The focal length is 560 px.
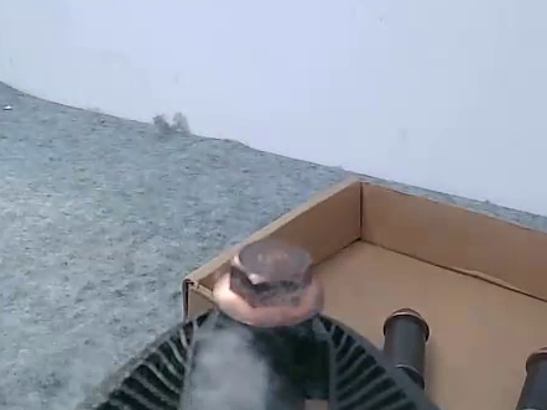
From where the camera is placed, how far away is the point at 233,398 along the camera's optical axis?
0.312 feet

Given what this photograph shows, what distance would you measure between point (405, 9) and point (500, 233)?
7.33 inches

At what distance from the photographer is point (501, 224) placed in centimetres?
28.9

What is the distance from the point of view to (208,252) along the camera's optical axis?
32.5 cm

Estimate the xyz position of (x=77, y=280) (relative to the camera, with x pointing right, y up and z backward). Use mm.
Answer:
(-101, -39, -294)

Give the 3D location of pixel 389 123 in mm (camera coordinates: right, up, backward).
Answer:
(89, 63, -427)

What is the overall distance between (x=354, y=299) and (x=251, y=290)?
0.197 meters

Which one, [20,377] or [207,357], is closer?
[207,357]

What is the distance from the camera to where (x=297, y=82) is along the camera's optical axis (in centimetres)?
45.3

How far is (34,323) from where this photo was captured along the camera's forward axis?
0.850 ft

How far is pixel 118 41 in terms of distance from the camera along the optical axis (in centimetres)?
52.8

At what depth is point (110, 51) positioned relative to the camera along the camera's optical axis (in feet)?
1.759

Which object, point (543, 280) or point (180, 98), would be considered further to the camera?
point (180, 98)

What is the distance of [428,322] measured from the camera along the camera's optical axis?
26.8 cm

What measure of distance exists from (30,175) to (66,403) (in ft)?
0.816

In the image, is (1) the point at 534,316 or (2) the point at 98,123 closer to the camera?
(1) the point at 534,316

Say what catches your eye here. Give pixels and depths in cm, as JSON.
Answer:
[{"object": "dark sleeve", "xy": [291, 359], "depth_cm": 10.2}, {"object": "bolt", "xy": [266, 279], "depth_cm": 9.4}]

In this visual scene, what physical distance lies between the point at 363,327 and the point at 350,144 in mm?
217
